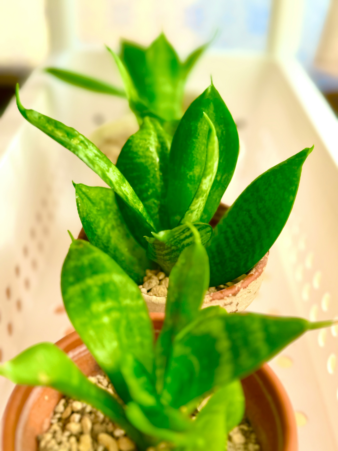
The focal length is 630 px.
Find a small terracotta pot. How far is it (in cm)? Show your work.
Pixel: (226, 295)
Edges: (79, 238), (261, 284)
Apparent span = sqrt((261 - 79)^2 + (284 - 238)^2) = 188 px
Real span ≈ 8.3 cm
Depth = focal length * real span / apparent span = 630 * 8.3 / 188 = 27.8 cm
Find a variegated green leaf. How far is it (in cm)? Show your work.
Pixel: (225, 350)
Edges: (166, 377), (331, 322)
Apparent span = sqrt((331 - 166)^2 + (377 - 322)^2) = 174 px
Real span ≈ 5.9 cm
Depth = focal length * real span / apparent span = 630 * 5.9 / 174 = 21.4 cm
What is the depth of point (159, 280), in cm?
29.4
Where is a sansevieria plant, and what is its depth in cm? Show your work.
Pixel: (179, 192)
Edges: (21, 113), (289, 212)
Apparent span = sqrt((289 - 21)^2 + (212 - 113)^2) = 286 px
Real span ≈ 12.7 cm
Depth = focal length * real span / apparent span = 630 * 12.7 / 286 = 28.0 cm
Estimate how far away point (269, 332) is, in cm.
20.3
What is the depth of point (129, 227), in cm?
29.7
